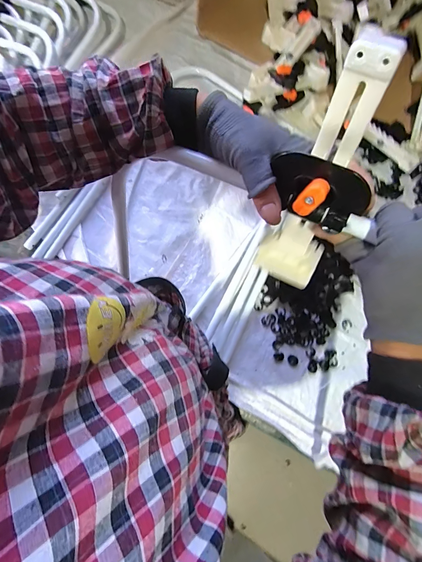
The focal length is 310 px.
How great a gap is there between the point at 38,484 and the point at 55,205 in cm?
63.3

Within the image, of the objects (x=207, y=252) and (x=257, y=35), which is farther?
(x=257, y=35)

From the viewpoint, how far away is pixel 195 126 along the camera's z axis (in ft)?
0.884

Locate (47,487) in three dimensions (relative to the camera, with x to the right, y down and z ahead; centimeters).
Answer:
(-6.9, 8.7, 12.9)

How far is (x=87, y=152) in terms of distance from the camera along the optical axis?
0.273 metres

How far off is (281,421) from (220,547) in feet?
1.447

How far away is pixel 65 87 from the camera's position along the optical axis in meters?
0.251

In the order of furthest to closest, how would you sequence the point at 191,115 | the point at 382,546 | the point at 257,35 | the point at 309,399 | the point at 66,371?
the point at 257,35 > the point at 309,399 > the point at 191,115 > the point at 382,546 > the point at 66,371

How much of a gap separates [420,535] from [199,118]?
33.8cm

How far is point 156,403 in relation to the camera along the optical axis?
0.183 meters

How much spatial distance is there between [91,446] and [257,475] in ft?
4.436

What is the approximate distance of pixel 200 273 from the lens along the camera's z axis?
25.33 inches

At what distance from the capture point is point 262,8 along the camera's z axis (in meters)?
0.847

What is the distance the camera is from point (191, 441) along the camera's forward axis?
7.63 inches

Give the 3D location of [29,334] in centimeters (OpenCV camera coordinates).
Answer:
(-7.1, 2.1, 12.1)

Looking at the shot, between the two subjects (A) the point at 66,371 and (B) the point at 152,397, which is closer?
(A) the point at 66,371

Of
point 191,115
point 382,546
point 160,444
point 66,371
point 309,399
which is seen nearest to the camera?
point 66,371

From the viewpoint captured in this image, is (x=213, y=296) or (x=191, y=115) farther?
(x=213, y=296)

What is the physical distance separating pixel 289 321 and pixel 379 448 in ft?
1.406

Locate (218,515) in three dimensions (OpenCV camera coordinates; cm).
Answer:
(0.5, 14.3, 18.8)

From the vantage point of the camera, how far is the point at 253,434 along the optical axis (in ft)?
4.390

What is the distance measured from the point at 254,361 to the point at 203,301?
0.154 meters

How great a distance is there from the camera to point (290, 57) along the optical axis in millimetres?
724
